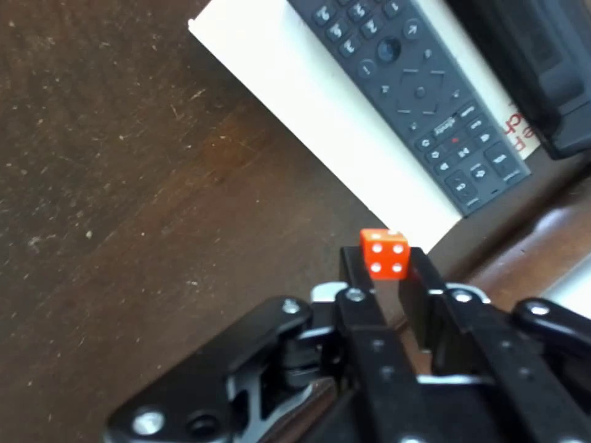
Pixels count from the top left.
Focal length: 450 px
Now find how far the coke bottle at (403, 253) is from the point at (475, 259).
No coke bottle in view, so I can't say.
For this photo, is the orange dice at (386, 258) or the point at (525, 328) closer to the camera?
The point at (525, 328) is closest.
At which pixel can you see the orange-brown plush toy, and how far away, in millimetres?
I can't see the orange-brown plush toy here.
